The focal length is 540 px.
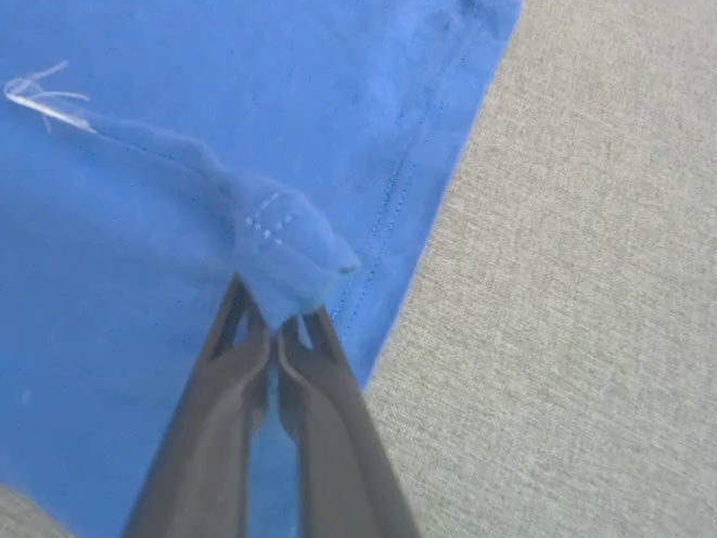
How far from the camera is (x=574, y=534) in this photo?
0.528 feet

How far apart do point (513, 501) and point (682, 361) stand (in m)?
0.073

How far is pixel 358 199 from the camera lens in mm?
182

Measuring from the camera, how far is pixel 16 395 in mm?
132

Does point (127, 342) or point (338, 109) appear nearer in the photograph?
point (127, 342)

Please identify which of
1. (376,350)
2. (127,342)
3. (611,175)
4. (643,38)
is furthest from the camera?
(643,38)

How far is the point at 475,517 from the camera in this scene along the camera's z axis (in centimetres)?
15.6

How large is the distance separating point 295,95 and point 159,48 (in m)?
0.056

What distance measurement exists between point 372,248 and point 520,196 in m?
0.059

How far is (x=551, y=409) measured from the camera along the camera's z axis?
6.75 inches

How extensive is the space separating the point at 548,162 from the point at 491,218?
0.036 m

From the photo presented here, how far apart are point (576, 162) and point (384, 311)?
0.322 feet

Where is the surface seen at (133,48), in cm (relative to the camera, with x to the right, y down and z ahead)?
(-8.4, -8.4, 18.8)

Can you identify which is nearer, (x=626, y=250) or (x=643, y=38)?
(x=626, y=250)

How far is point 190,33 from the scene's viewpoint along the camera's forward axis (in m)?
0.197

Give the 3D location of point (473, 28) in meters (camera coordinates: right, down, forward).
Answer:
(0.048, -0.101, 0.231)

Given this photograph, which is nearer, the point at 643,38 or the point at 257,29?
the point at 257,29

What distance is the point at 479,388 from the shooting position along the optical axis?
16.8 cm

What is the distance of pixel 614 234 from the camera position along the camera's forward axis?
20.2 centimetres

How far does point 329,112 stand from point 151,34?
0.252 ft

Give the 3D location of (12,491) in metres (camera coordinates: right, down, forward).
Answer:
(-0.089, 0.059, 0.130)

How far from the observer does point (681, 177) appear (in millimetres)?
221

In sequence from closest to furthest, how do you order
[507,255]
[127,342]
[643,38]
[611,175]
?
[127,342], [507,255], [611,175], [643,38]
